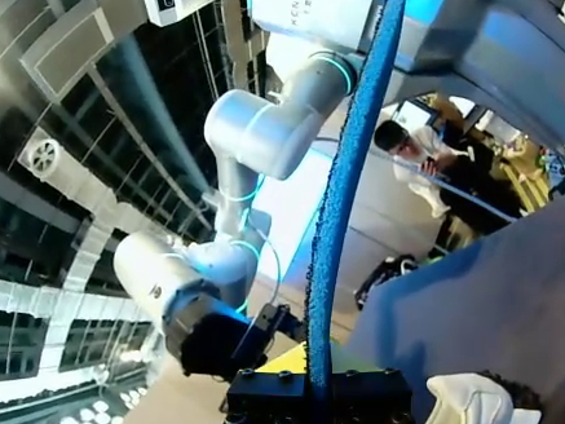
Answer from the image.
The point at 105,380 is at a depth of 5.06 metres.
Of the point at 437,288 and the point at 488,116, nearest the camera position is the point at 437,288.
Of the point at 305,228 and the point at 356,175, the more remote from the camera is the point at 305,228.
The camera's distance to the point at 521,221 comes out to 0.31 metres.
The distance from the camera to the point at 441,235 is 2.20 metres.
